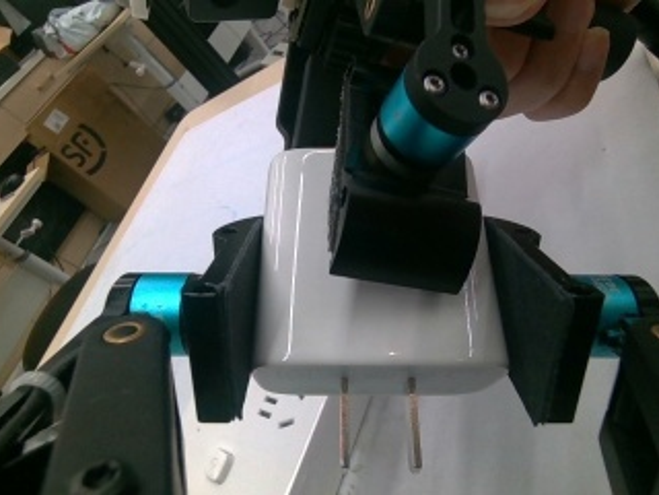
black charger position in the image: Not in view
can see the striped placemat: NO
